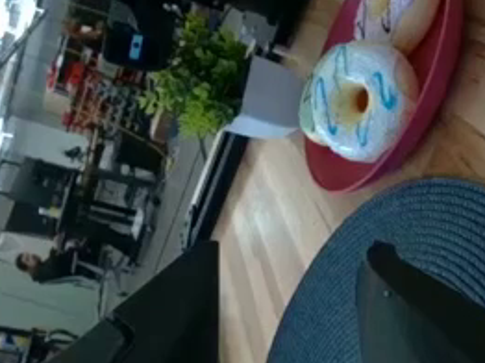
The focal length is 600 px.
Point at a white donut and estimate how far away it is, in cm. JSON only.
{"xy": [363, 84], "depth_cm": 39.2}
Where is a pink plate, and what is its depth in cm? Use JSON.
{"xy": [343, 175], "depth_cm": 45.0}
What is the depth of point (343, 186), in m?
0.436
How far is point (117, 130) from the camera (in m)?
4.757
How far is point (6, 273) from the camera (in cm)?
443.0
